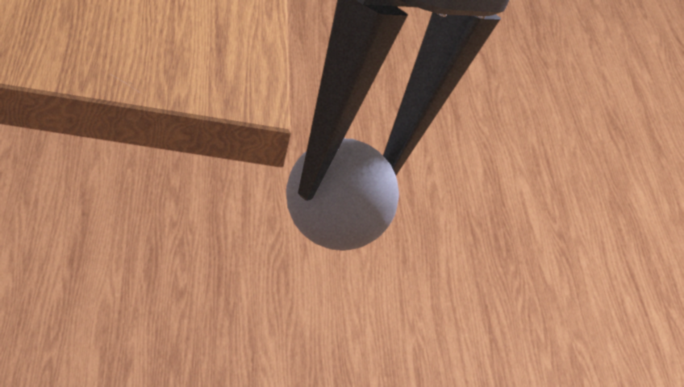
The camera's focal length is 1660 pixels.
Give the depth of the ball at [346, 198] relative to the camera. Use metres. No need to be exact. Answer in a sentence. The ball at [346, 198] sits about 0.8 m away.
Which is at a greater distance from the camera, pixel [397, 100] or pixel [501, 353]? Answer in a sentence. It would be pixel [397, 100].
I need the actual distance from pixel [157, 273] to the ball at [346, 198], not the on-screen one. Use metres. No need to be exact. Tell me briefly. Around 1.4 m.
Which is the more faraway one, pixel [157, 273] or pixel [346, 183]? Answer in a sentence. Pixel [157, 273] is the farther one.
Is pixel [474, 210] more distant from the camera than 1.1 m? yes
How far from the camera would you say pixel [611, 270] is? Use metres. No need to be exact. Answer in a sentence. I'd say 2.4 m.
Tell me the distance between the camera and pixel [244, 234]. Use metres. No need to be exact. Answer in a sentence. It's roughly 2.3 m from the lens.
